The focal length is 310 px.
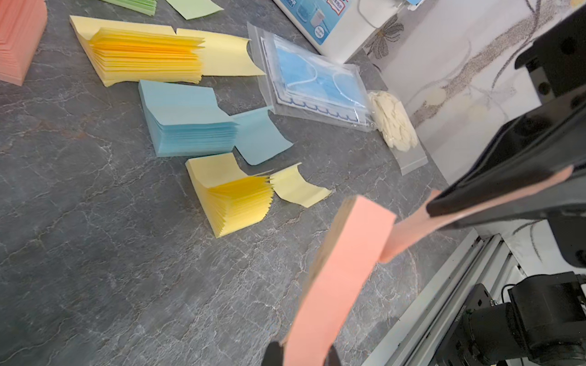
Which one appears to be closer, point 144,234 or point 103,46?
point 144,234

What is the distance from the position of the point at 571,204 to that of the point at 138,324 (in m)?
0.248

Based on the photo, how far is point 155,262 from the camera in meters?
0.242

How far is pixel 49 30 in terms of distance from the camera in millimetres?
285

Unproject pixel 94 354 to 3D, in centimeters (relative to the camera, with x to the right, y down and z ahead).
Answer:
(-12.6, 10.2, 19.7)

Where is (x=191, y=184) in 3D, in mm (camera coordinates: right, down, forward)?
(-96, 1, 292)

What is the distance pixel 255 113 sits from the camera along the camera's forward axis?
37.7 cm

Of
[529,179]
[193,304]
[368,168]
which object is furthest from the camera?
[368,168]

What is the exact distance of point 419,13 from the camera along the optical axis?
701 millimetres

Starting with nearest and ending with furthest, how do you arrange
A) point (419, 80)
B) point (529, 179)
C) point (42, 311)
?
point (529, 179)
point (42, 311)
point (419, 80)

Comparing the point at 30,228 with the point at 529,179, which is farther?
the point at 30,228

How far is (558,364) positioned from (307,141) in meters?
0.381

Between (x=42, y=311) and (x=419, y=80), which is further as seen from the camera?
(x=419, y=80)

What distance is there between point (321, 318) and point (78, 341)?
193 millimetres

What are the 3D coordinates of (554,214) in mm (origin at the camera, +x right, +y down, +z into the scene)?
(90, 10, 102)

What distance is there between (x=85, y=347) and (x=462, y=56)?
30.14 inches

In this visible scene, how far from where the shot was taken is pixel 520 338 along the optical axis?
35.9 centimetres

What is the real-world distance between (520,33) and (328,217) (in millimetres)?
544

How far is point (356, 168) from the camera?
465 mm

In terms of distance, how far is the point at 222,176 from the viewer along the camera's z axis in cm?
30.4

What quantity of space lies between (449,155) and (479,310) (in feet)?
1.250

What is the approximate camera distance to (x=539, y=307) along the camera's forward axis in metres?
0.339

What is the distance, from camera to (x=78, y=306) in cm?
20.3
